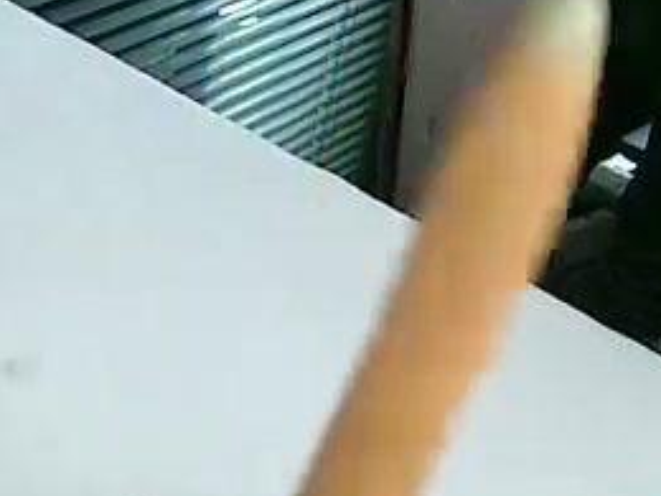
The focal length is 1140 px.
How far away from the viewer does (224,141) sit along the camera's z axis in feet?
1.745

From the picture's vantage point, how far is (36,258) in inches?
17.80

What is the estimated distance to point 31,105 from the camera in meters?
0.529

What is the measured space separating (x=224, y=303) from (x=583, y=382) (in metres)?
0.140

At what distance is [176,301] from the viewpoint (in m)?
0.445

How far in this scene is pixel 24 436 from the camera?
1.253 feet

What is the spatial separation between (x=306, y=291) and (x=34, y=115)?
0.527ft

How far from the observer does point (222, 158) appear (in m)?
0.521

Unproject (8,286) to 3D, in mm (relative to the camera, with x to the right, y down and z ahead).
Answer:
(-125, 14, 437)

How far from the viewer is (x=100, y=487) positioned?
0.371 meters

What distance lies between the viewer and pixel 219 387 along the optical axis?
41.3 centimetres

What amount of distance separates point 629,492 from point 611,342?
76mm

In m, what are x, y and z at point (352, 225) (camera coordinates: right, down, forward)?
(0.009, -0.010, 0.498)

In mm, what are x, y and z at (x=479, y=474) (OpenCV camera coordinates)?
(52, 79, 401)

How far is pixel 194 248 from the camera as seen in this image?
1.546ft

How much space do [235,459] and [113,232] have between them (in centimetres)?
12.7

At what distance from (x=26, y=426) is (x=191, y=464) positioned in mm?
59
